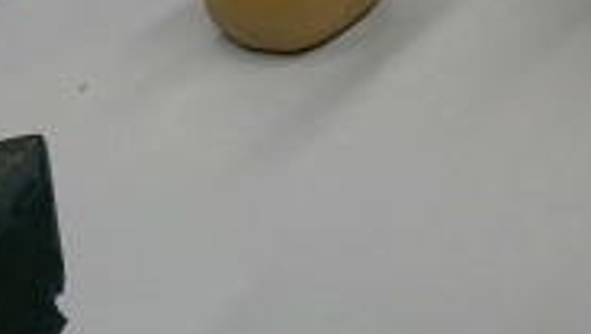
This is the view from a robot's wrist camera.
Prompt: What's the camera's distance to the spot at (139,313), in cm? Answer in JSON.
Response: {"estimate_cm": 20.5}

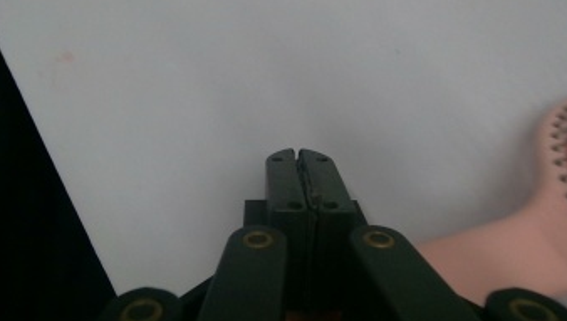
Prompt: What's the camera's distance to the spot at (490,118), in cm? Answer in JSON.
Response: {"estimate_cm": 12.6}

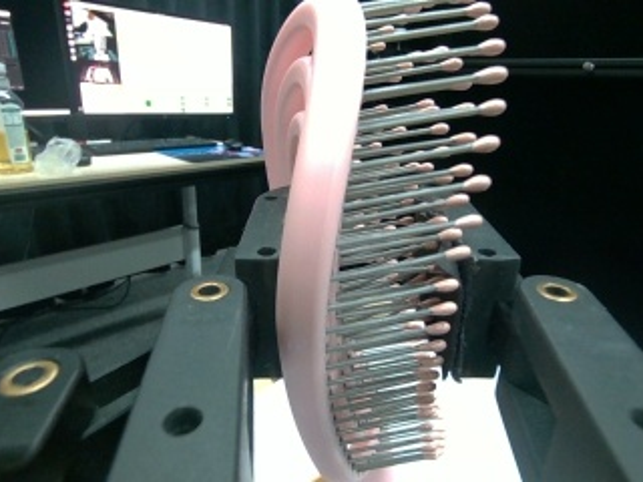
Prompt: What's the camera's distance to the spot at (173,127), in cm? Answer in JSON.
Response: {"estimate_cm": 182.0}

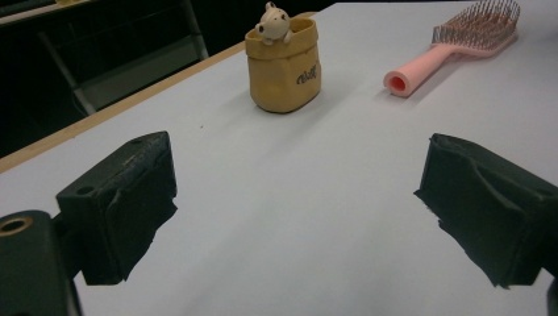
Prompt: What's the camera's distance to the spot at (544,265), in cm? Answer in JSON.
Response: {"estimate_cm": 6.3}

